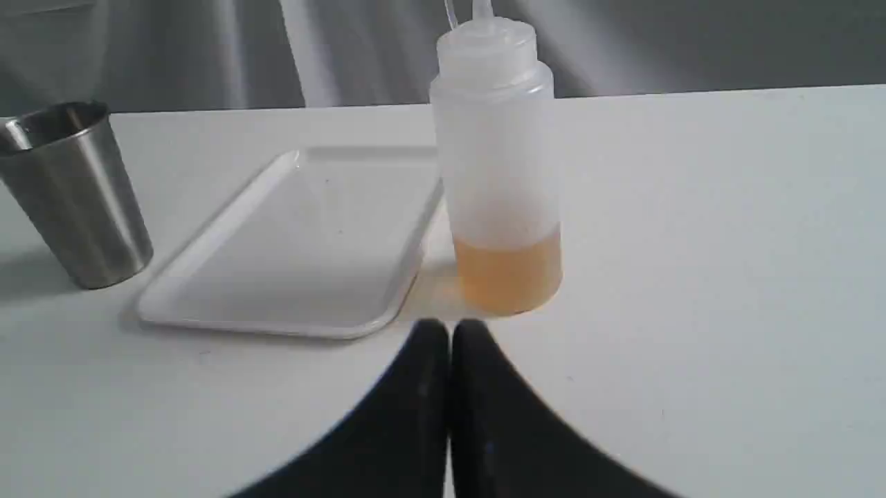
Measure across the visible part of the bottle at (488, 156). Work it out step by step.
Physical size ≈ 6.3 cm
Edge pixels: (438, 159), (550, 154)
Size in the image = sqrt((550 - 438)^2 + (159 - 154)^2) = 112 px
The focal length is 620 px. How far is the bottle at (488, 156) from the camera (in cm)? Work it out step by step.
Distance = focal length * physical size / size in the image = 620 * 6.3 / 112 = 34.9 cm
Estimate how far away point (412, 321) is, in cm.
40.6
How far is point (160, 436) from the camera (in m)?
0.346
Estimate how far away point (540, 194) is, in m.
0.359
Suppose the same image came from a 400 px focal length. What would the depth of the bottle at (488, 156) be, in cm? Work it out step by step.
Distance = focal length * physical size / size in the image = 400 * 6.3 / 112 = 22.5 cm
